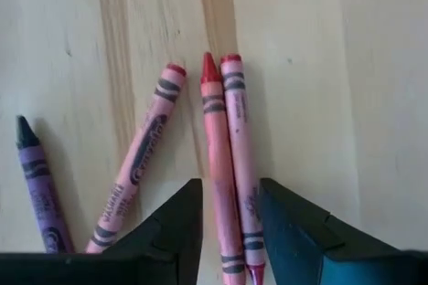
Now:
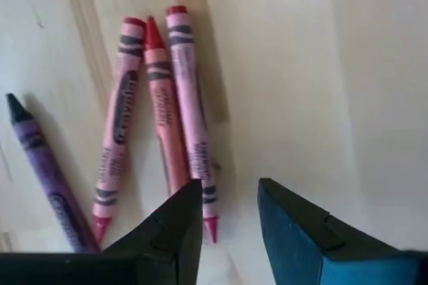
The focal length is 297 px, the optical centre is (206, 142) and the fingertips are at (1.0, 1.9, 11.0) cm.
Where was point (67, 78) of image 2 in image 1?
[85, 108]
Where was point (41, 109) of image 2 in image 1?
[51, 136]
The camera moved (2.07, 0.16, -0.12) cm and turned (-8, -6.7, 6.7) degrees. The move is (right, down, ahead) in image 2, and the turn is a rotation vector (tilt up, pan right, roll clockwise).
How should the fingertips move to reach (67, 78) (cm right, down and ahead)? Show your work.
In image 1: (85, 108)
Lens distortion: small
Corrected for the turn = (85, 108) rotated by (8, 6.7, -6.7) degrees = (116, 80)
Disparity in x = 116 - 67 = 49 px
Pixels from centre = 116 - 206 = -90 px
Depth = (focal length · move right - pixels from centre · move ahead) / disparity = (297 · 2.07 - (-90) · (-0.12)) / 49 = (614.79 - 10.8) / 49 = 603.99 / 49 = 12.3 cm
Right of the camera = (x - centre x) · depth / focal length = (67 - 206) · 12.3 / 297 = -5.8 cm
Down from the camera = (y - centre y) · depth / focal length = (78 - 142) · 12.3 / 297 = -2.7 cm
Offset = (right, down, depth) - fingertips = (-5.8, -2.7, 12.3) - (1.0, 1.9, 11.0) = (-6.8, -4.6, 1.3) cm
If I closed now, would that point be between the fingertips? no
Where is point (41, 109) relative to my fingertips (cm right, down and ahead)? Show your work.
In image 1: (51, 136)
Lens distortion: small
Corrected for the turn = (51, 136) rotated by (8, 6.7, -6.7) degrees = (90, 111)
Disparity in x = 90 - 41 = 49 px
Pixels from centre = 90 - 206 = -116 px
Depth = (focal length · move right - pixels from centre · move ahead) / disparity = (297 · 2.07 - (-116) · (-0.12)) / 49 = (614.79 - 13.92) / 49 = 600.87 / 49 = 12.3 cm
Right of the camera = (x - centre x) · depth / focal length = (41 - 206) · 12.3 / 297 = -6.8 cm
Down from the camera = (y - centre y) · depth / focal length = (109 - 142) · 12.3 / 297 = -1.4 cm
Offset = (right, down, depth) - fingertips = (-6.8, -1.4, 12.3) - (1.0, 1.9, 11.0) = (-7.8, -3.3, 1.3) cm
If I closed now, would that point be between the fingertips? no
